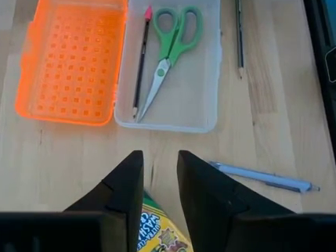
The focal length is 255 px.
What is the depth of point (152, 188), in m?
0.336
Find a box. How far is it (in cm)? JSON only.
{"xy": [159, 231], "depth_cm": 29.3}
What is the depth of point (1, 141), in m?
0.381
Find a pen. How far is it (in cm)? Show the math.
Pixel: (263, 177)
Opposite edges: (212, 165), (311, 189)
Size in the image = sqrt((311 - 212)^2 + (189 - 165)^2) = 102 px
Real size: about 12.1 cm
Depth = focal length * real size / size in the image = 255 * 12.1 / 102 = 30.2 cm
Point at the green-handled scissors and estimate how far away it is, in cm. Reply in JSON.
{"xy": [169, 44], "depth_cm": 37.9}
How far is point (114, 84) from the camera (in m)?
0.371
